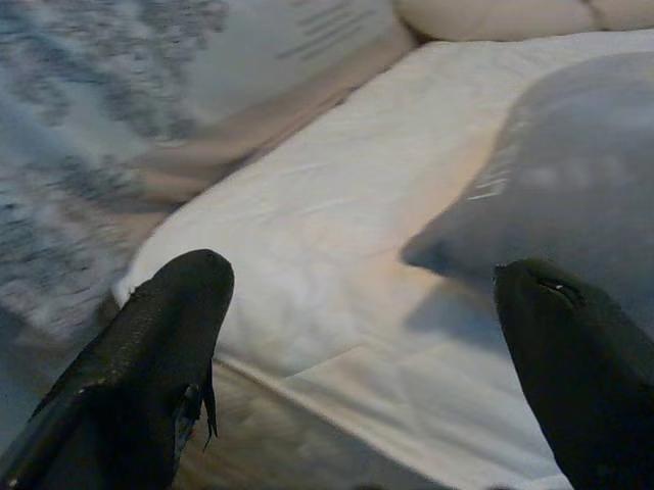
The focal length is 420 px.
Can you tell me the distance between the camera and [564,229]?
25.3cm

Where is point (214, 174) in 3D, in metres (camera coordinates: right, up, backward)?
(-0.184, 0.116, -0.657)

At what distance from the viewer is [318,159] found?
65.7 centimetres

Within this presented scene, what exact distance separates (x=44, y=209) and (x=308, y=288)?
0.943ft

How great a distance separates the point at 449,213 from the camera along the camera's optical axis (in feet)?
0.99

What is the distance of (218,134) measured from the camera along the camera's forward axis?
662 mm

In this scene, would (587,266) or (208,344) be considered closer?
(208,344)

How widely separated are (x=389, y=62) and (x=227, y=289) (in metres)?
1.09

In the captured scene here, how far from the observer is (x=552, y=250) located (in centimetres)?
25.5

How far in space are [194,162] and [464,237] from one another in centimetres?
46.7

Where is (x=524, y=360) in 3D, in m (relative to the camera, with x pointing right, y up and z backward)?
(0.040, -0.023, -0.086)

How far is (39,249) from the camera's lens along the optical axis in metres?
0.43

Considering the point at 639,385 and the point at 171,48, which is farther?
the point at 171,48

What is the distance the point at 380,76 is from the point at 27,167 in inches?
30.48

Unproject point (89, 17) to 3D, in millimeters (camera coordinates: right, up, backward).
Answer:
(-294, 280, -506)

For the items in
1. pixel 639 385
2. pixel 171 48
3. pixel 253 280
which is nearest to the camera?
pixel 639 385

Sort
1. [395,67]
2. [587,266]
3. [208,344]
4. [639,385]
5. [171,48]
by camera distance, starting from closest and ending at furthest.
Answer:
1. [639,385]
2. [208,344]
3. [587,266]
4. [171,48]
5. [395,67]

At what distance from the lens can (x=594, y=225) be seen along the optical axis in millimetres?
246

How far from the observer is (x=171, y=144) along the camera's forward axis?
23.48 inches

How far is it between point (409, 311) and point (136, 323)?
1.079 feet

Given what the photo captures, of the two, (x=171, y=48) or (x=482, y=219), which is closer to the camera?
(x=482, y=219)

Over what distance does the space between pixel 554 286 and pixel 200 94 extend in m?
0.65

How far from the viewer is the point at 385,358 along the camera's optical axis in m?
0.36
